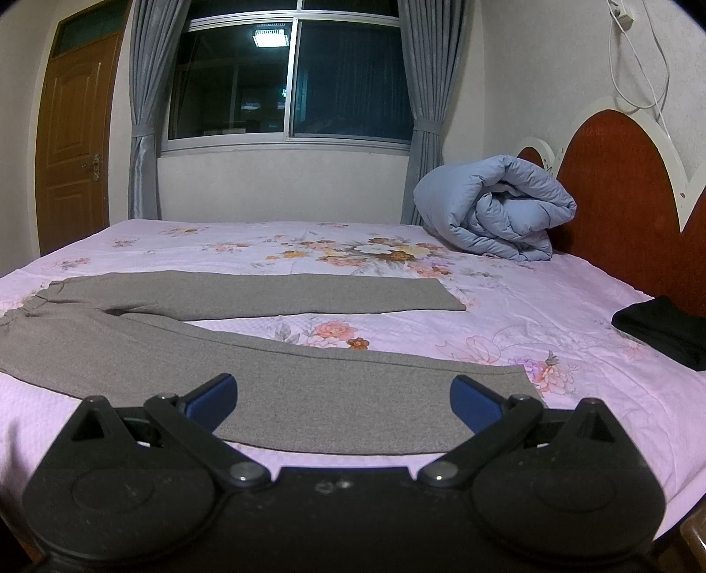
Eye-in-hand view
Compared with the red headboard near (626, 211), the surface at (522, 52) is farther from the lens by 46.3 centimetres.
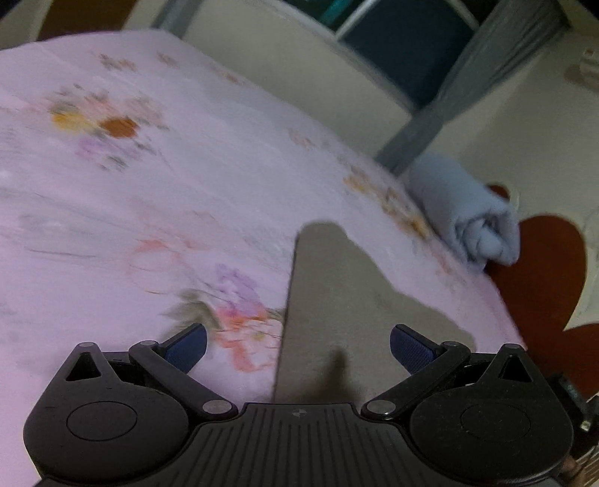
Compared with the sheet near (111, 195), the surface at (505, 156) is farther from the lens by 120.7 centimetres.
